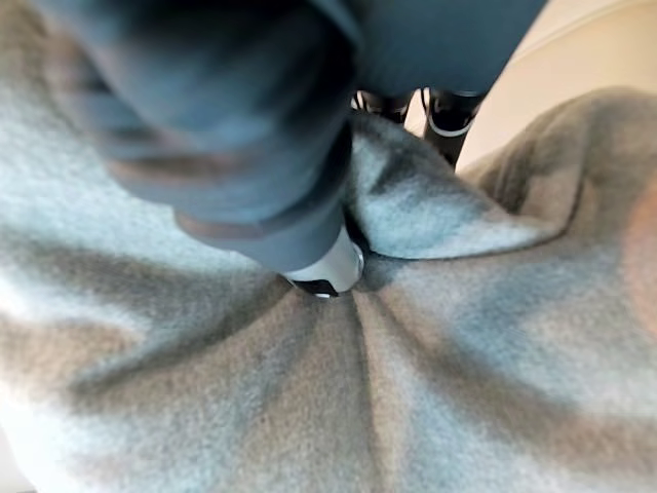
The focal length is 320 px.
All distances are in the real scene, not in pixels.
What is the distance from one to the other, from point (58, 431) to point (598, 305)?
6.37 inches

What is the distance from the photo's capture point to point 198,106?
0.166 feet

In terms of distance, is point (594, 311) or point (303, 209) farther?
point (594, 311)

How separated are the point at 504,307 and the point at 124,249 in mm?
109

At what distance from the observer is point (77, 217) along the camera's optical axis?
0.082 meters

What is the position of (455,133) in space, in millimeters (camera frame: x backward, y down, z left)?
(-118, -47, -51)

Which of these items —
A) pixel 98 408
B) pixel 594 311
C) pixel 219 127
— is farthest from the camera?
pixel 594 311

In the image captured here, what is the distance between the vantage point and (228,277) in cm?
8.9

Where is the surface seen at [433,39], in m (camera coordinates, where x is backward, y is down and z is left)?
(-0.063, -0.043, -0.023)

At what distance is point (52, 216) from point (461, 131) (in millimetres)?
131

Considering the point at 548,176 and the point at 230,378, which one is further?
the point at 548,176

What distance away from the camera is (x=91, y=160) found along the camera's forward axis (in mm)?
76

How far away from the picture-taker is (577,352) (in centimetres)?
10.0

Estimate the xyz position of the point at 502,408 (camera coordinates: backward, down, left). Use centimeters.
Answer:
(-9.5, 4.3, -5.5)

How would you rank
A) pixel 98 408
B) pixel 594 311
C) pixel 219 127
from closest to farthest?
pixel 219 127 < pixel 98 408 < pixel 594 311

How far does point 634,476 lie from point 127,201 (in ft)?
0.498

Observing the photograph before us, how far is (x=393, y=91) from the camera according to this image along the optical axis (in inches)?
3.23

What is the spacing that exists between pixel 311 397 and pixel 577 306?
8.7 cm

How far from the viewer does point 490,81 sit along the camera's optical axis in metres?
0.087

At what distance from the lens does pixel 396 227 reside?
0.092 m

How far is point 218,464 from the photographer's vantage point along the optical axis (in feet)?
0.273
